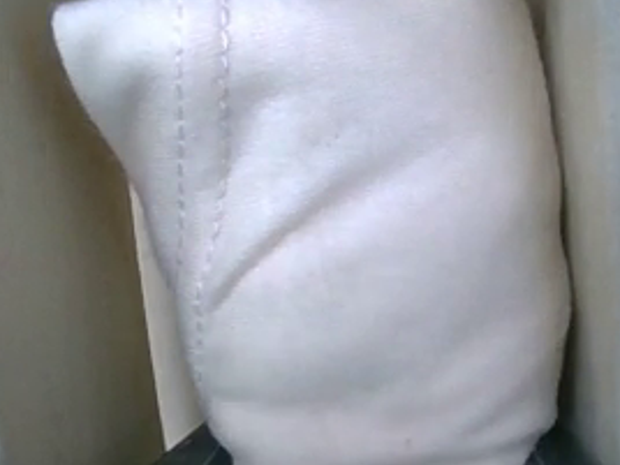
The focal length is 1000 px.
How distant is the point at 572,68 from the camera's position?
10.9 centimetres

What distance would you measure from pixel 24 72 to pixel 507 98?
0.169ft

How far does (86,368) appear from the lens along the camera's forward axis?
0.409ft

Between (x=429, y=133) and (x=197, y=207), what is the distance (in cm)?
2.6

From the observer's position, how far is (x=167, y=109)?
0.350 ft

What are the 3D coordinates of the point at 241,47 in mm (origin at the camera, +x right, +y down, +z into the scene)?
(-7, -19, 105)

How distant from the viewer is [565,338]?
121mm

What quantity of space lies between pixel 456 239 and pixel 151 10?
0.039 metres

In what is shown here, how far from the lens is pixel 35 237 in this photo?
0.371 ft

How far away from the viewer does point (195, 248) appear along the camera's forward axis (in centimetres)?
11.0

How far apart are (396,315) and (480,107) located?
24 millimetres

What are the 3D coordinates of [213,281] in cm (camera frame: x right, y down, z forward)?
(-1.0, 0.5, 11.0)

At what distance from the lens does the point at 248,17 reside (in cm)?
10.5

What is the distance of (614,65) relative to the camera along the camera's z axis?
3.93 inches

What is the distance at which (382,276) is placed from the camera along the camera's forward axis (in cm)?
10.7

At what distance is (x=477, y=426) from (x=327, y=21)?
48 millimetres

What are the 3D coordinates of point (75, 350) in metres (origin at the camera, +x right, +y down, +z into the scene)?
(-0.028, 0.014, 0.122)
